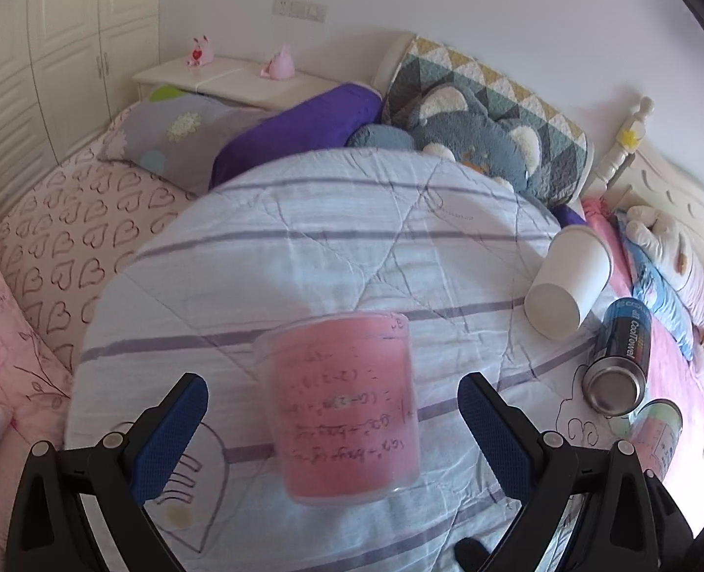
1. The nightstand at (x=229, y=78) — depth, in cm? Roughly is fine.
89 cm
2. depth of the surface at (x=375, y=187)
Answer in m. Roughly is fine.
0.25 m
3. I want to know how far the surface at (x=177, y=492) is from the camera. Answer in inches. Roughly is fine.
4 in
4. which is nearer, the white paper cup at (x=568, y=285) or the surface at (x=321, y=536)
The surface at (x=321, y=536)
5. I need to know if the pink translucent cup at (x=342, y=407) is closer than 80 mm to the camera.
No
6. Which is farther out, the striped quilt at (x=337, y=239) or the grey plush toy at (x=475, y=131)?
The grey plush toy
